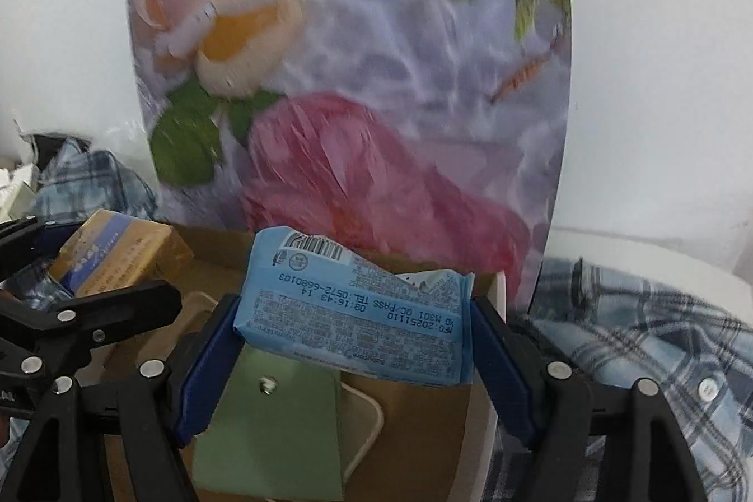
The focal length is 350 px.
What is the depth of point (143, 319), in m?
0.11
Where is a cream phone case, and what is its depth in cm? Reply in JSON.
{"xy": [361, 422], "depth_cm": 13.7}
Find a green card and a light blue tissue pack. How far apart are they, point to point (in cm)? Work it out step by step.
Green card: at (275, 428), depth ≈ 13.0 cm
Light blue tissue pack: at (353, 310), depth ≈ 9.4 cm
Difference across the image ≈ 7.9 cm
Depth difference = 13.0 − 9.4 = 3.6 cm
Distance = √(difference across the image² + depth difference²) = √(7.9² + 3.6²) = 8.7 cm
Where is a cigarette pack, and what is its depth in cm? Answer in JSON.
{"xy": [118, 251], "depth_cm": 13.0}
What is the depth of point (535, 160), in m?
0.13
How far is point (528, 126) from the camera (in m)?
0.12
